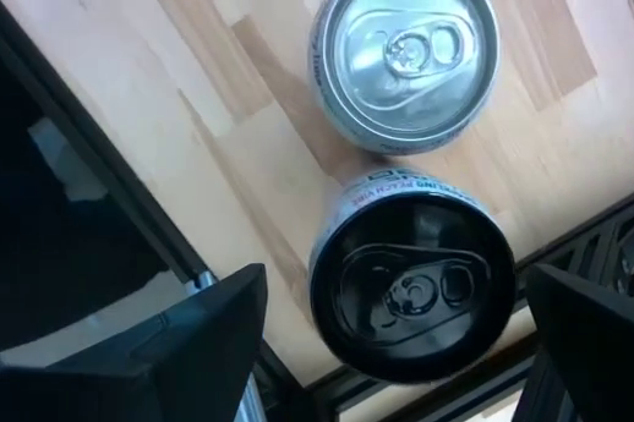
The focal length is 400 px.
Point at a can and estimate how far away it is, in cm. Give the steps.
Location: (403, 54)
Edges: (310, 77), (495, 77)
Span in the image = 495 - 310 = 185 px
Real span: about 6.2 cm
Depth = focal length * real span / span in the image = 400 * 6.2 / 185 = 13.4 cm
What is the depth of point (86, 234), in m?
0.266
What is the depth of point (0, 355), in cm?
29.2
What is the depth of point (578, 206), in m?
0.273
